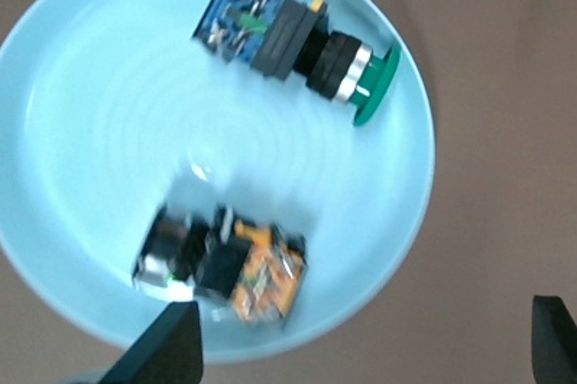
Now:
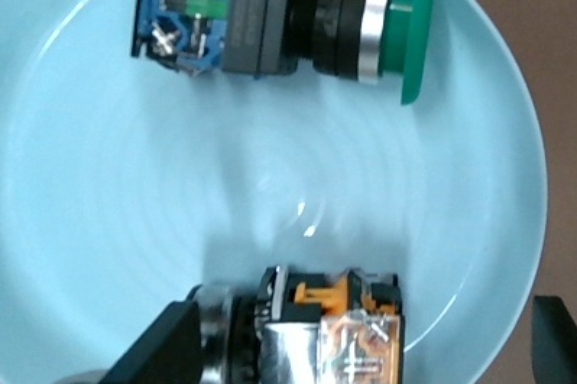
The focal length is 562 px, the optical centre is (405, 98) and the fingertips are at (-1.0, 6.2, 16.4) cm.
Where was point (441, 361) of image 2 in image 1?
[317, 302]
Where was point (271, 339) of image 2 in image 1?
[213, 252]
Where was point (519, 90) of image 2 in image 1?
[428, 141]
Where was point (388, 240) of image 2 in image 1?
[306, 210]
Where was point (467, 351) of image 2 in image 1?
[335, 301]
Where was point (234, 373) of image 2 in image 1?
[178, 266]
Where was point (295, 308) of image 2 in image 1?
[235, 237]
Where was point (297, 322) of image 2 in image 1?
[235, 248]
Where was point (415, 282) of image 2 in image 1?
[315, 244]
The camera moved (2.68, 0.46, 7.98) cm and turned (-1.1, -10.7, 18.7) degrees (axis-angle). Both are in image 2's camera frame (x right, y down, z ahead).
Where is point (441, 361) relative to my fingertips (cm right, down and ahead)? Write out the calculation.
Same point in image 1: (317, 302)
Lens distortion: small
With the camera's turn undone = (317, 302) rotated by (1.1, 10.7, -18.7) degrees = (489, 290)
Disparity in y = 290 − 361 = -71 px
Pixels from centre = 290 − 98 = 192 px
Depth = (focal length × move down − pixels from centre × move ahead) / disparity = (562 × 0.46 − 192 × 7.98) / (-71) = (258.52 − 1532.16) / (-71) = -1273.64 / (-71) = 17.9 cm
Right of the camera = (x − centre x) × depth / focal length = (441 − 405) × 17.9 / 562 = 1.1 cm
Down from the camera = (y − centre y) × depth / focal length = (361 − 98) × 17.9 / 562 = 8.4 cm
From the fingertips = (right, down, depth) − fingertips = (1.1, 8.4, 17.9) − (-1.0, 6.2, 16.4) = (2.1, 2.2, 1.5) cm
Is that point where the fingertips would close? no
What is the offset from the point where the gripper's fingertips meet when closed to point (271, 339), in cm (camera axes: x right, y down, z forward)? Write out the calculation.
Same point in image 1: (213, 252)
Lens distortion: small
With the camera's turn undone = (213, 252) rotated by (1.1, 10.7, -18.7) degrees = (378, 270)
Disparity in x = 378 − 271 = 107 px
Pixels from centre = 378 − 405 = -27 px
Depth = (focal length × move right − pixels from centre × move ahead) / disparity = (562 × 2.68 − (-27) × 7.98) / 107 = (1506.16 − (-215.46)) / 107 = 1721.62 / 107 = 16.1 cm
Right of the camera = (x − centre x) × depth / focal length = (271 − 405) × 16.1 / 562 = -3.8 cm
Down from the camera = (y − centre y) × depth / focal length = (339 − 98) × 16.1 / 562 = 6.9 cm
From the fingertips = (right, down, depth) − fingertips = (-3.8, 6.9, 16.1) − (-1.0, 6.2, 16.4) = (-2.8, 0.7, -0.3) cm
Is that point where the fingertips would close? maybe
